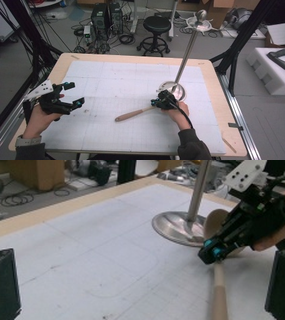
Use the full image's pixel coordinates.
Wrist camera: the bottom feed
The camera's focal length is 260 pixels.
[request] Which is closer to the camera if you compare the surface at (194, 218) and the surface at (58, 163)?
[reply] The surface at (194, 218).
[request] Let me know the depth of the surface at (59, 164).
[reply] 2229 mm.
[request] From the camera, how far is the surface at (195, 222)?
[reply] 555 mm.
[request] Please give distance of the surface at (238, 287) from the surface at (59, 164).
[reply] 2158 mm.
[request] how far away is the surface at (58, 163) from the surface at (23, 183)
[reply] 381 mm.
